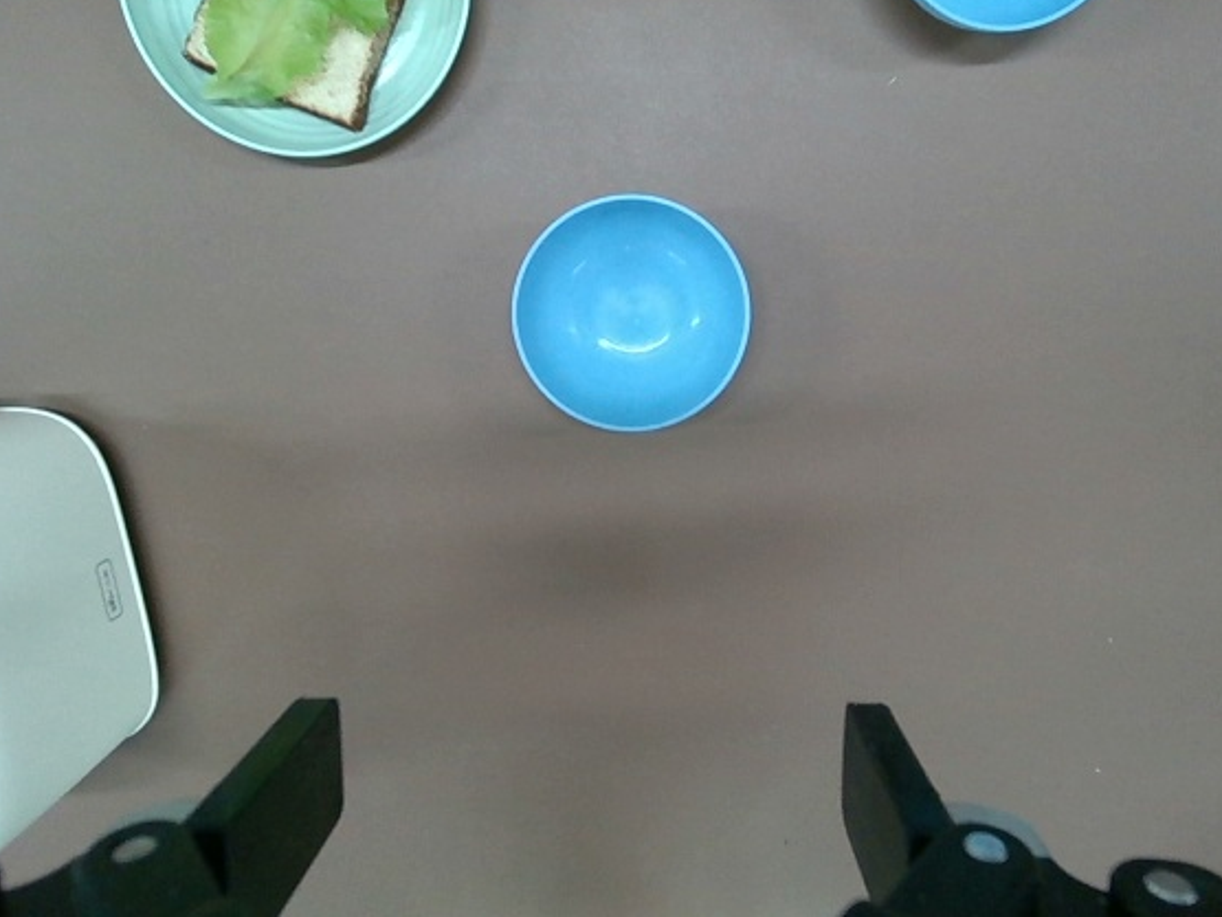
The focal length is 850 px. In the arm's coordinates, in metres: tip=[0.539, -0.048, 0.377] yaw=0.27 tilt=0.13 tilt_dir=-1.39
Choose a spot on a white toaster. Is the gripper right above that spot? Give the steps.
White toaster: pixel (31, 612)
Where the gripper would land: (640, 374)
Error right in the image ≈ -0.327 m
Error up in the image ≈ -0.106 m
Image right, in the arm's axes = (cos(yaw), sin(yaw)) = (cos(0.27), sin(0.27)) = (0.964, 0.267)
Image up, in the arm's axes = (-sin(yaw), cos(yaw)) = (-0.267, 0.964)
Move = error right * image right + error up * image up = -0.327 * (0.964, 0.267) + (-0.106) * (-0.267, 0.964) = (-0.287, -0.189) m
Goal = tip + move = (0.539, -0.048) + (-0.287, -0.189) = (0.252, -0.237) m
Length of the move = sqrt((-0.287)^2 + (-0.189)^2) = 0.344 m
Lined up (within 0.02 m)? 0.344 >= 0.02, so no
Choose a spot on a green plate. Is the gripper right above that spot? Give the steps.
Green plate: pixel (436, 38)
Where the gripper would land: (640, 374)
Error right in the image ≈ -0.116 m
Error up in the image ≈ 0.199 m
Image right, in the arm's axes = (cos(yaw), sin(yaw)) = (cos(0.27), sin(0.27)) = (0.964, 0.267)
Image up, in the arm's axes = (-sin(yaw), cos(yaw)) = (-0.267, 0.964)
Move = error right * image right + error up * image up = -0.116 * (0.964, 0.267) + 0.199 * (-0.267, 0.964) = (-0.165, 0.161) m
Goal = tip + move = (0.539, -0.048) + (-0.165, 0.161) = (0.374, 0.113) m
Length of the move = sqrt((-0.165)^2 + 0.161^2) = 0.231 m
Lined up (within 0.02 m)? 0.231 >= 0.02, so no
